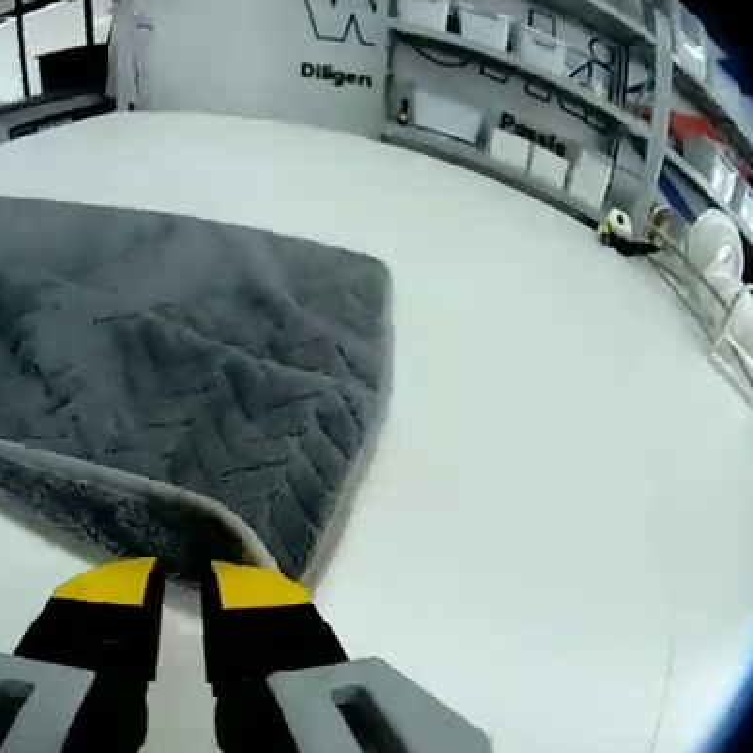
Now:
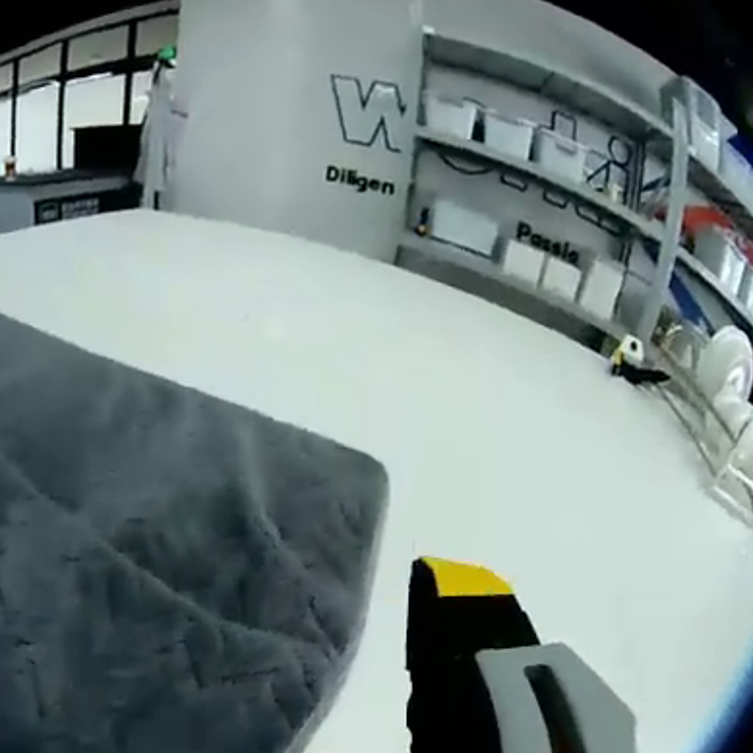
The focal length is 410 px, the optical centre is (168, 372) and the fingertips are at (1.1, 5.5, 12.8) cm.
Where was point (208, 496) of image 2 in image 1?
[225, 282]
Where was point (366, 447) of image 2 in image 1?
[366, 251]
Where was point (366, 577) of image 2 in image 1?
[384, 339]
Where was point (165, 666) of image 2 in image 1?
[211, 404]
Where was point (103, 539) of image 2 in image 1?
[133, 314]
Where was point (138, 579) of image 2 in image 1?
[173, 330]
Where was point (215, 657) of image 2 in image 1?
[259, 386]
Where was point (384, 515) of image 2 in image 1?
[390, 297]
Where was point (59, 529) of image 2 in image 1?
[90, 303]
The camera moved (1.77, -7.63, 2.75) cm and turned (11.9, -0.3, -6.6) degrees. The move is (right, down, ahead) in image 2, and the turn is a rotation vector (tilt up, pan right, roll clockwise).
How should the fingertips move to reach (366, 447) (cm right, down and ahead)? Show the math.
In image 1: (366, 251)
Lens distortion: too large to triangulate
Estimated depth ≈ 29.7 cm
Right of the camera ≈ 15.9 cm
Down from the camera ≈ 6.0 cm
From the fingertips = (right, down, depth) - fingertips = (15.9, 6.0, 29.7) - (1.1, 5.5, 12.8) = (14.8, 0.5, 16.9) cm
Between the fingers? no
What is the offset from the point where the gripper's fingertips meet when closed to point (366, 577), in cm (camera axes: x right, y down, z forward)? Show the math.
In image 1: (384, 339)
Lens distortion: too large to triangulate
Estimated depth ≈ 19.2 cm
Right of the camera ≈ 11.3 cm
Down from the camera ≈ 11.6 cm
From the fingertips = (right, down, depth) - fingertips = (11.3, 11.6, 19.2) - (1.1, 5.5, 12.8) = (10.2, 6.1, 6.4) cm
Between the fingers? no
